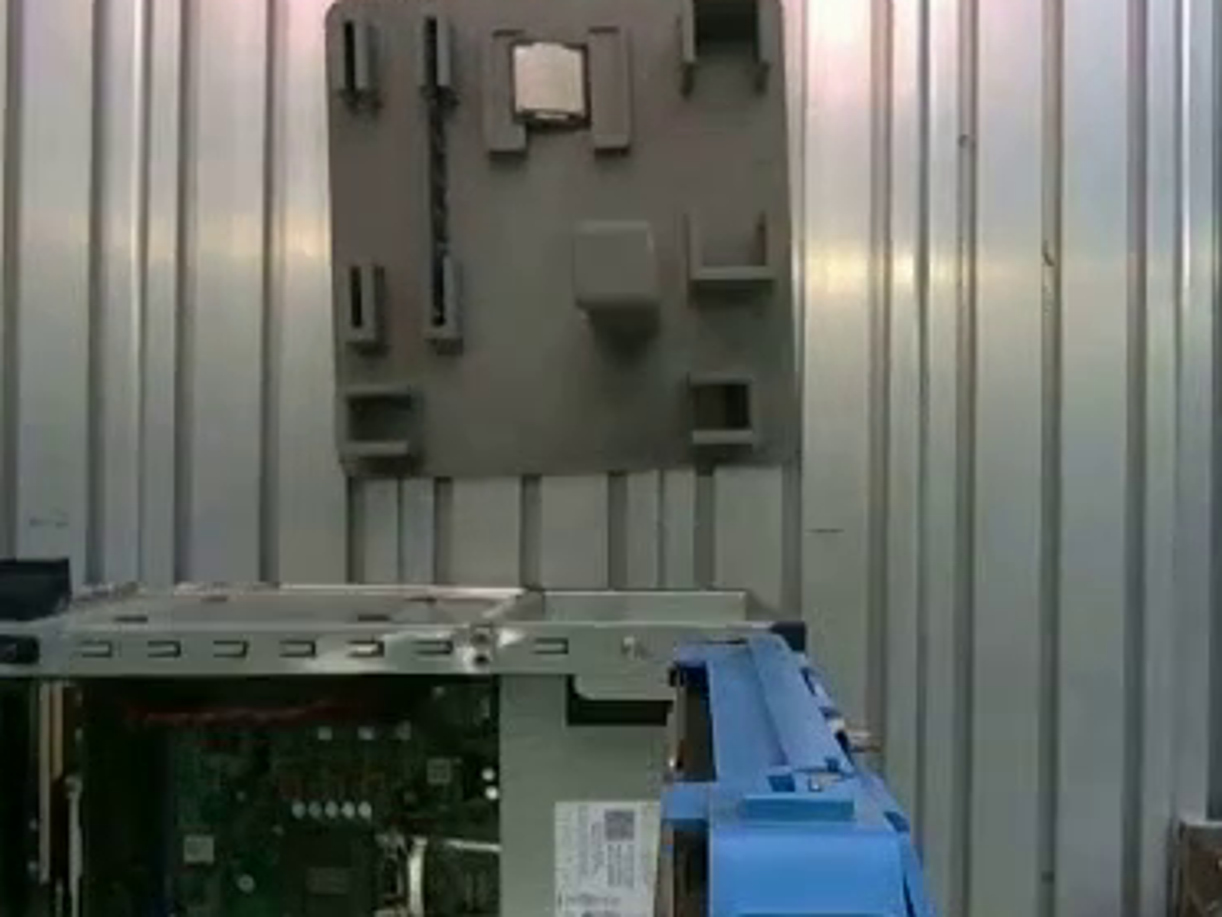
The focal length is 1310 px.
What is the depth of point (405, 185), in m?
0.59
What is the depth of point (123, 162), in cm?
59.4
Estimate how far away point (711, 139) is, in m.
0.59
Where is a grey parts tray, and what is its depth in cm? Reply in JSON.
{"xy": [622, 231], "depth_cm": 45.3}
